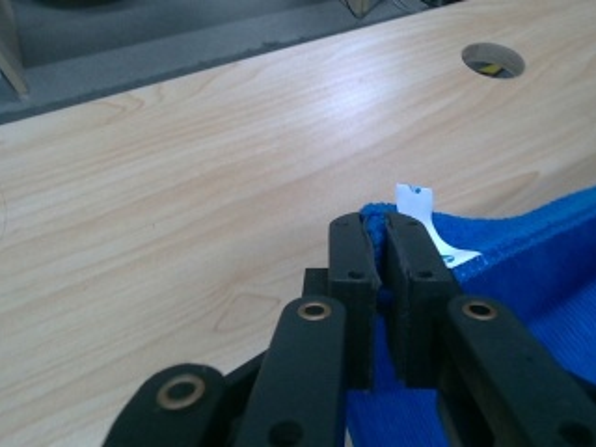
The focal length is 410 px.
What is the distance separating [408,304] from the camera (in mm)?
77

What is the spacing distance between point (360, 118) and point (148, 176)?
135mm

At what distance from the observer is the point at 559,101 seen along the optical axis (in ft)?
0.89

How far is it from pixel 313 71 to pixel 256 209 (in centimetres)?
13.1

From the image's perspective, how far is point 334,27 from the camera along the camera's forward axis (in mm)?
1453

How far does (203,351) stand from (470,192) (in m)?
0.16

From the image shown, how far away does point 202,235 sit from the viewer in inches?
8.30

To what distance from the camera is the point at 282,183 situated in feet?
0.76

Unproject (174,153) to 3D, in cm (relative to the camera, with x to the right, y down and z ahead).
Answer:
(-7.3, -4.1, 24.6)

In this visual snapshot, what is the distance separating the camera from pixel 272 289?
191mm

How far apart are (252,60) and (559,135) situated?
22.0cm

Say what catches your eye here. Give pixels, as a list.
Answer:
- white tag (418, 205)

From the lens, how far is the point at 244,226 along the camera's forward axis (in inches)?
8.41

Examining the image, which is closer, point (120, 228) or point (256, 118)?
point (120, 228)

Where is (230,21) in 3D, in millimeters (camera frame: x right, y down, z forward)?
(-240, -721, 1463)

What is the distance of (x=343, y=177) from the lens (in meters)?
0.23

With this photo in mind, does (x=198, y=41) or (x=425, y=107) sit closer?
(x=425, y=107)

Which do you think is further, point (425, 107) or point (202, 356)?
point (425, 107)
